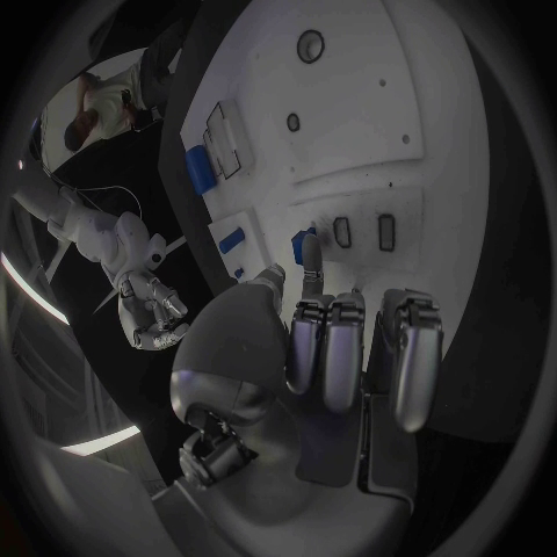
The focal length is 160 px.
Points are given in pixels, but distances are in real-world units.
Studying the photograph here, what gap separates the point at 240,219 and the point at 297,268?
9.7 centimetres

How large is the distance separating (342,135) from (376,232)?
0.062 m

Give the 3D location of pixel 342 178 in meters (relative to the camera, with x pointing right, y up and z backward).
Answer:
(0.049, 0.064, -0.110)

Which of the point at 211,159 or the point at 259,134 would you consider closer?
the point at 259,134

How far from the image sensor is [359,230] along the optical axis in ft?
0.380

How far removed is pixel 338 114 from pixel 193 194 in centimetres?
37.1

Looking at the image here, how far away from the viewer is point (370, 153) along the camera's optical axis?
81 millimetres

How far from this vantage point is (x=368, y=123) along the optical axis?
7.1 centimetres

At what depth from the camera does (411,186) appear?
78 mm

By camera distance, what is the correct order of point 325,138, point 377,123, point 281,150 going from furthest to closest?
point 281,150, point 325,138, point 377,123

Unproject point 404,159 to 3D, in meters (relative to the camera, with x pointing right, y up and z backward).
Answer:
(0.076, 0.059, -0.068)

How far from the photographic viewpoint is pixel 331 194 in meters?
0.124

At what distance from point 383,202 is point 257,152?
0.133m

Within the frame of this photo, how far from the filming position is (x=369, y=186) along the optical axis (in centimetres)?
9.9

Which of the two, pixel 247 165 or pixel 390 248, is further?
pixel 247 165

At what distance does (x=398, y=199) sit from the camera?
0.272 feet

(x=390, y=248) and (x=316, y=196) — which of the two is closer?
(x=390, y=248)

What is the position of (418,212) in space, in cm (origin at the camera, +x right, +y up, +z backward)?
(9.0, 3.5, -7.7)

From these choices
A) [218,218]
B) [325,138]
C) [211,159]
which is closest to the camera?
[325,138]

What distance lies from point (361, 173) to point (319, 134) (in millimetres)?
39

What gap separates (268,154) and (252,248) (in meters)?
0.113

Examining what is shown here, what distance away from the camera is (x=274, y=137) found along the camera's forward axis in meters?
0.129

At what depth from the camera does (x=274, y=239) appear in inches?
8.16
